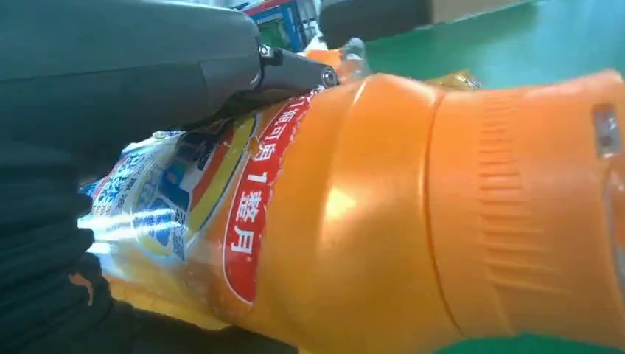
point x=335, y=30–point x=386, y=22 distance (millimetres) = 109
viewer distance to point x=335, y=30 (millimetres) = 684
point x=386, y=22 depth value (millimetres) = 652
